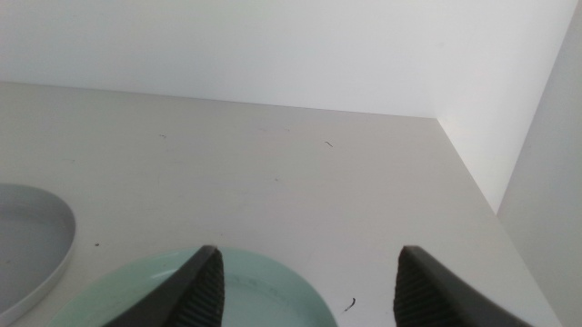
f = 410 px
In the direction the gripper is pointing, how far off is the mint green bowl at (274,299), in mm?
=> 154 mm
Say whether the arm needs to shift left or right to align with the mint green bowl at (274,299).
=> Left
